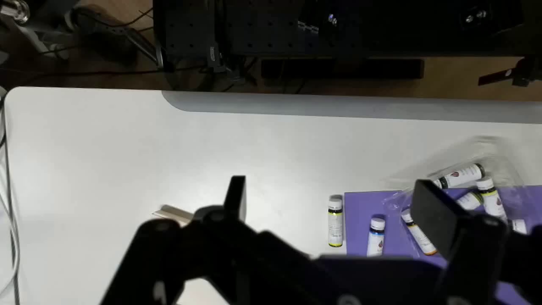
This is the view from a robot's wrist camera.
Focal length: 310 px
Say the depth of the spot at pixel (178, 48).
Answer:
54.7 centimeters.
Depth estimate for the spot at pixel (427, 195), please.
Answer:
14.5 centimeters.
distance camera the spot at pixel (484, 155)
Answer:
48.7 centimeters.
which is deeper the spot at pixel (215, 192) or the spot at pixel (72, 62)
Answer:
The spot at pixel (72, 62).
